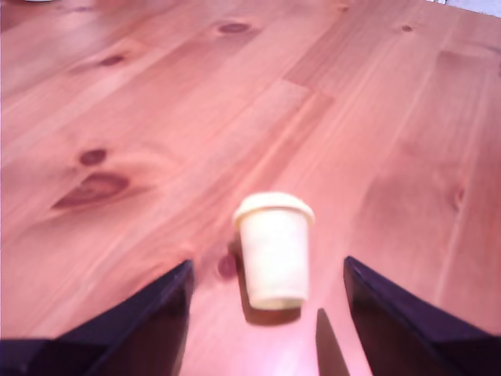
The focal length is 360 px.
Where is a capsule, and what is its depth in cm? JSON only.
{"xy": [273, 249], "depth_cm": 14.2}
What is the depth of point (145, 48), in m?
0.290
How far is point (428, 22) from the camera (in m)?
0.325
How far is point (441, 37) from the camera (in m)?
0.306
